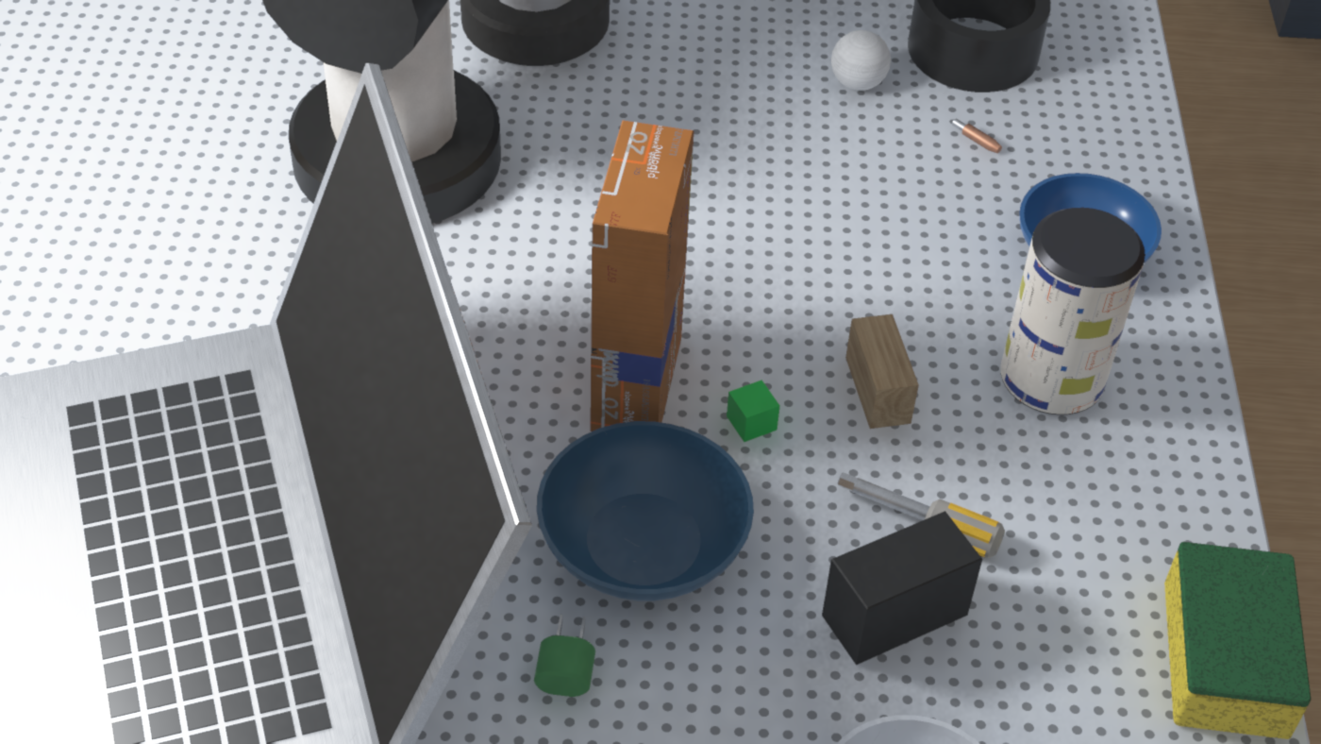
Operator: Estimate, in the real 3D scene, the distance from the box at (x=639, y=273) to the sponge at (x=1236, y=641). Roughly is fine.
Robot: ~38 cm
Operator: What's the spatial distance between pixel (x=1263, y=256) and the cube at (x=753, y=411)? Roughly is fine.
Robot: ~138 cm
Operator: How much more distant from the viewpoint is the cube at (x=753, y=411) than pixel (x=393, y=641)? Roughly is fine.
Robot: ~17 cm
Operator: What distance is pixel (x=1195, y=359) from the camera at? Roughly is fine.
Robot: ~123 cm
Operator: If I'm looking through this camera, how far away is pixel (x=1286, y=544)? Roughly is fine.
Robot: ~205 cm
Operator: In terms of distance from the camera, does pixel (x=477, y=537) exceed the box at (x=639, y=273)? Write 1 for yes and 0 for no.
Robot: 0
